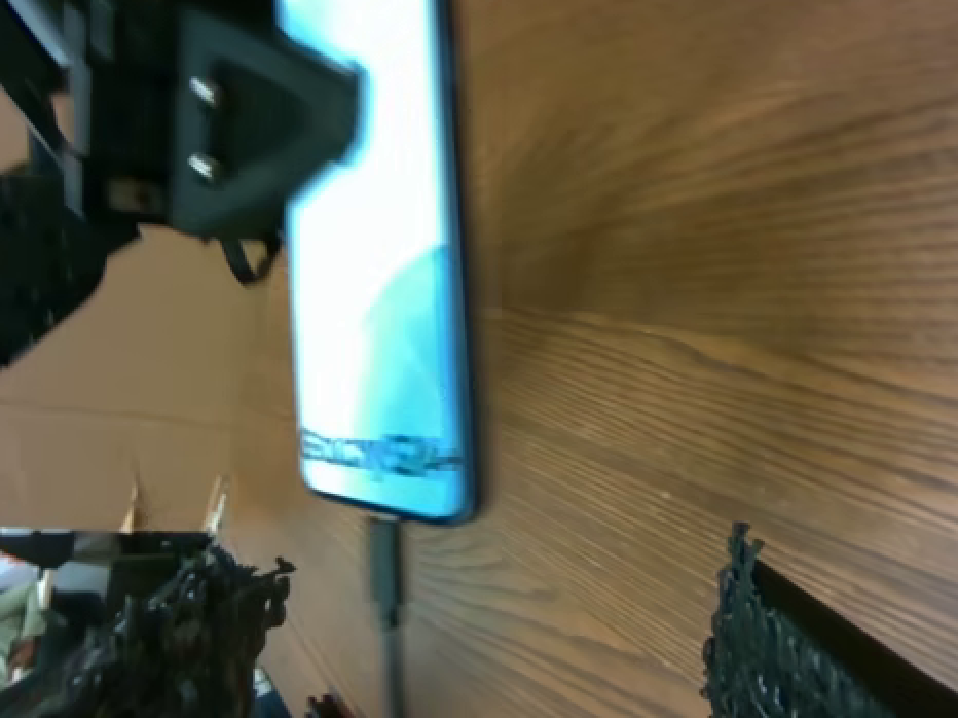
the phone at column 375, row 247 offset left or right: left 0.027 meters
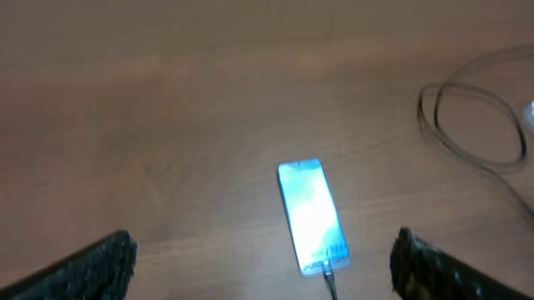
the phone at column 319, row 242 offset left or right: right 0.076 meters
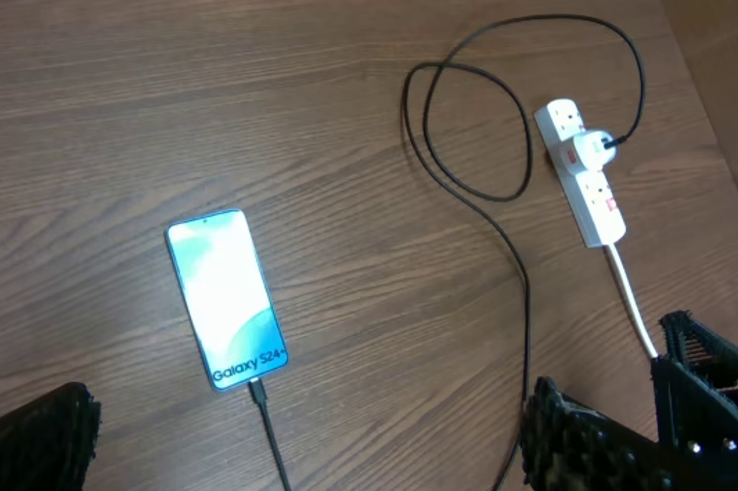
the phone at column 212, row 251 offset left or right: left 0.097 meters
